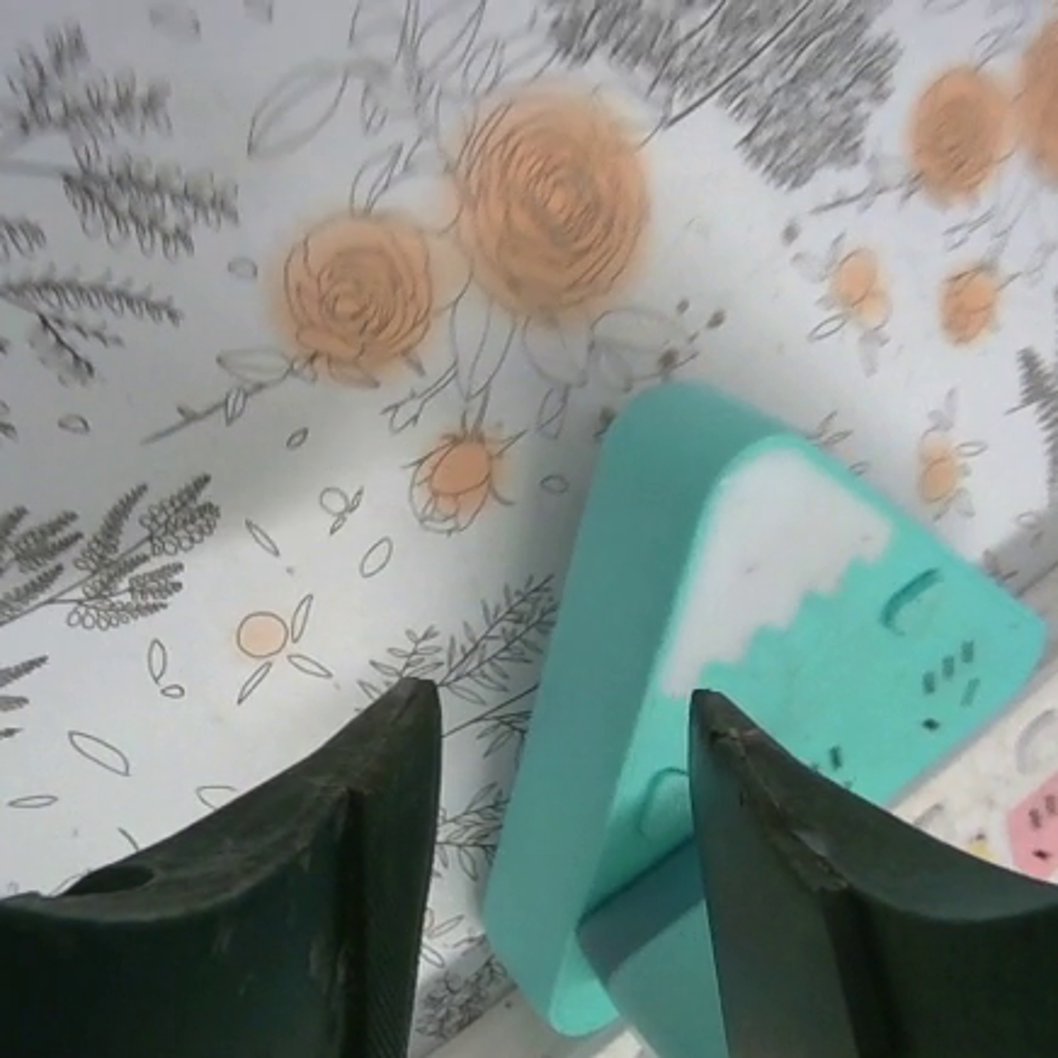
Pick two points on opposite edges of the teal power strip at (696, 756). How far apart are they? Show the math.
True span ≈ 12.1 cm
Opposite edges: (542, 1013), (862, 483)
Span in pixels = √((862 − 542)² + (1013 − 483)²) = 619 px
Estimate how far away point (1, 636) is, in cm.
15.8
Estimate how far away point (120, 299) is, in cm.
15.3
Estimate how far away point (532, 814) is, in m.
0.192
